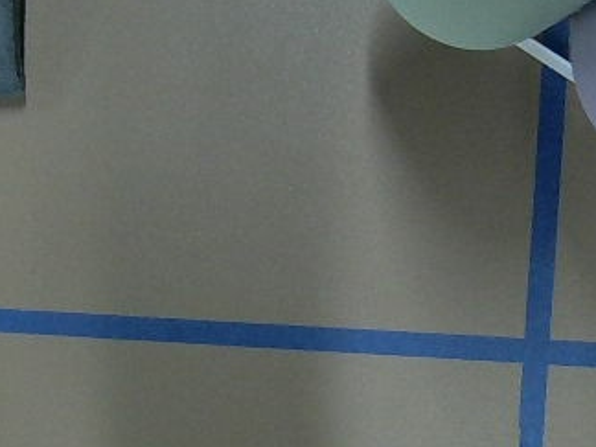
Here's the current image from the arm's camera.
The spot at <482, 194> — depth (cm)? Roughly is fine.
Answer: 34 cm
The spot at <424, 98> — depth (cm)? Roughly is fine.
Answer: 35 cm
The spot at <262, 100> — depth (cm)? Roughly is fine.
Answer: 35 cm
The spot at <208, 361> — depth (cm)? Roughly is fine.
Answer: 35 cm
The spot at <151, 326> — depth (cm)? Roughly is fine.
Answer: 35 cm
The spot at <319, 37> — depth (cm)? Roughly is fine.
Answer: 35 cm
Is the spot at <46, 346> less than 16 cm out from the lens?
Answer: no
Please compute the straight-line distance between the spot at <262, 100> and the spot at <319, 37>. Answer in cm. Roughly is fine.
Answer: 3 cm
